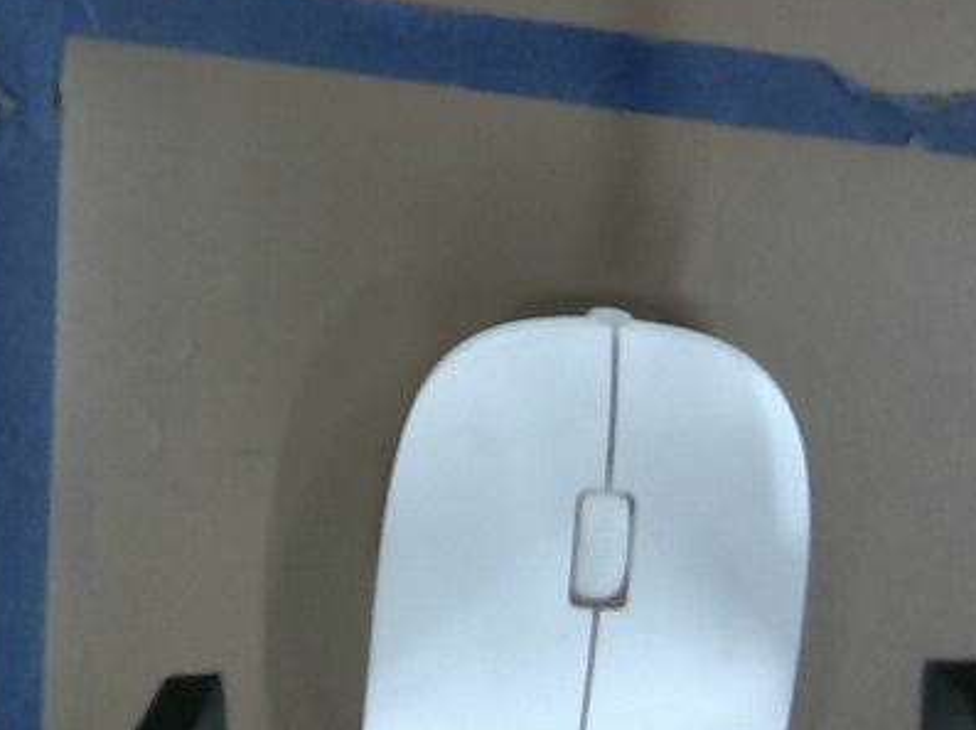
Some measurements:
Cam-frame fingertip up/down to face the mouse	up
